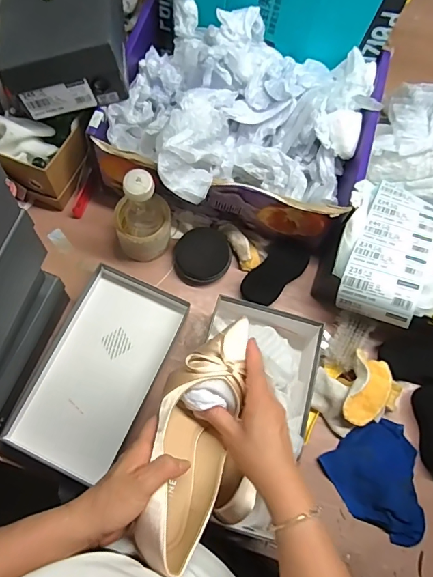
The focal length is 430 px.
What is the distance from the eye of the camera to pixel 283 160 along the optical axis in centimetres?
66.4

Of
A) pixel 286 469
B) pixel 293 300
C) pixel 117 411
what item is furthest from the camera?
pixel 293 300

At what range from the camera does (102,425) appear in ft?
2.02

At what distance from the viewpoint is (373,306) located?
2.052 ft

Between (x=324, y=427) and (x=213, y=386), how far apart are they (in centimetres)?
28.5

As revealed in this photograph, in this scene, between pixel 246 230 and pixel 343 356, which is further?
pixel 246 230

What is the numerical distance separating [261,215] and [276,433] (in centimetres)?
36.5

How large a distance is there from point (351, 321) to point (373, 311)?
67 millimetres

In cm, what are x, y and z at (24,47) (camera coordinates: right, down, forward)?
(-25.7, -32.1, 56.6)

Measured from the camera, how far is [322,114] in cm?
65.9

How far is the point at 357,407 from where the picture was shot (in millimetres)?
629

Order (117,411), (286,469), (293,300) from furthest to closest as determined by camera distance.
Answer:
(293,300) > (117,411) > (286,469)

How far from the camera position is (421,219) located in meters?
0.69

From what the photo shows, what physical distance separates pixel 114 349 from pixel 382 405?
0.41 meters

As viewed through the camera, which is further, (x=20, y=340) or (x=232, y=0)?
(x=232, y=0)

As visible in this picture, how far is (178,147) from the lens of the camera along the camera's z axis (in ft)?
1.80

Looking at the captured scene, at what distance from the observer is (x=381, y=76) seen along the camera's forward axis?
2.353ft

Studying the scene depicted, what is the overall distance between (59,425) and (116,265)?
0.893 feet

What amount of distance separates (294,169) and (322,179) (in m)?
0.05

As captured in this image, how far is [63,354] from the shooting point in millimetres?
642

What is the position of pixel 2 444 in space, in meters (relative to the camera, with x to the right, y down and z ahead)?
(-0.314, 0.229, 0.585)

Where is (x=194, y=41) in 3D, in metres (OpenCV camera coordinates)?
(-0.038, -0.384, 0.692)

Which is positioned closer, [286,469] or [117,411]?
[286,469]
